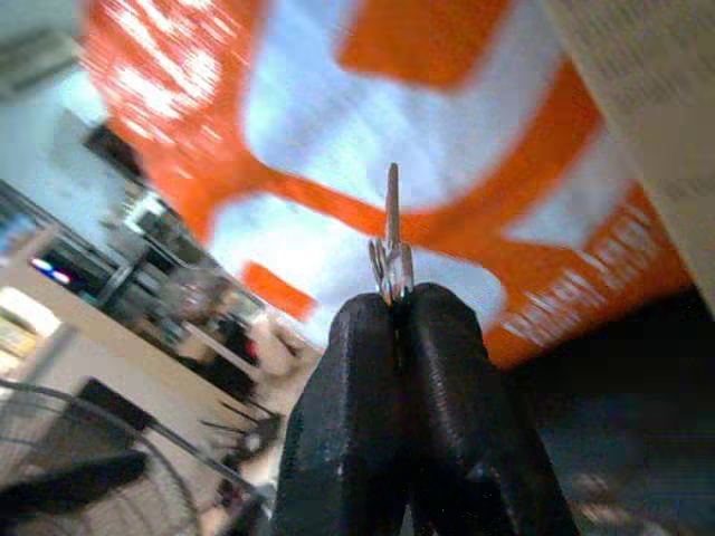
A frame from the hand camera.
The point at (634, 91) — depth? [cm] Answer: About 13.9 cm.
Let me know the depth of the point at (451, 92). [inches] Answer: About 7.5 in.
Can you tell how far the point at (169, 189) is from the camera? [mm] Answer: About 284 mm.
